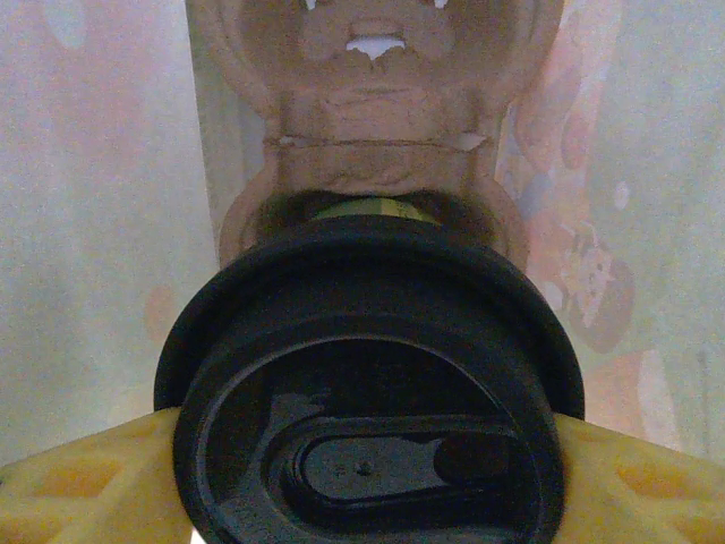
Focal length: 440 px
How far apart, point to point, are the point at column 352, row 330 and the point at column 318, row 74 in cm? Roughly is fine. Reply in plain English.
Roughly 10 centimeters in a straight line.
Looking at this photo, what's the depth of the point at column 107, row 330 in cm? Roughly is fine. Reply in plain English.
21 centimeters.
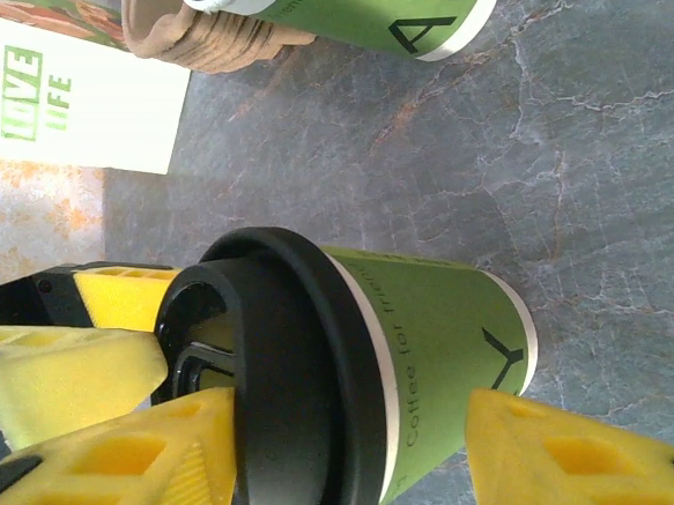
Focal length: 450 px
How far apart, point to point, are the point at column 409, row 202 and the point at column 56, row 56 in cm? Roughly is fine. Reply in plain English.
Roughly 31 centimeters in a straight line.
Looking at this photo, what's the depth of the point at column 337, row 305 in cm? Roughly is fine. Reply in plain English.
10 centimeters.
